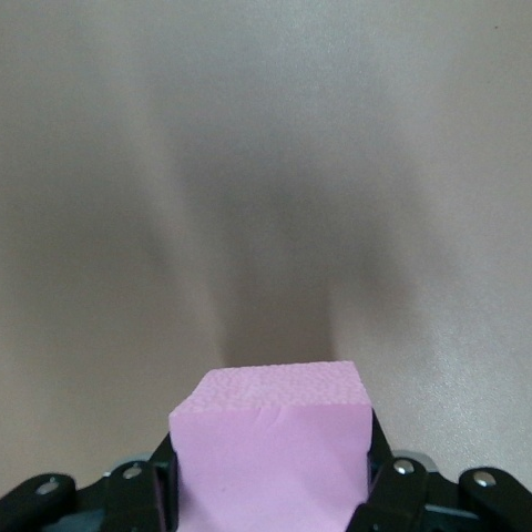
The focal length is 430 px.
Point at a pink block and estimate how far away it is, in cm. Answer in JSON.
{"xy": [269, 438], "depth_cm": 12.0}
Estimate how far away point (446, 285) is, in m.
0.235
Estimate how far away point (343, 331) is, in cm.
24.3
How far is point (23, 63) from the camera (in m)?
0.278
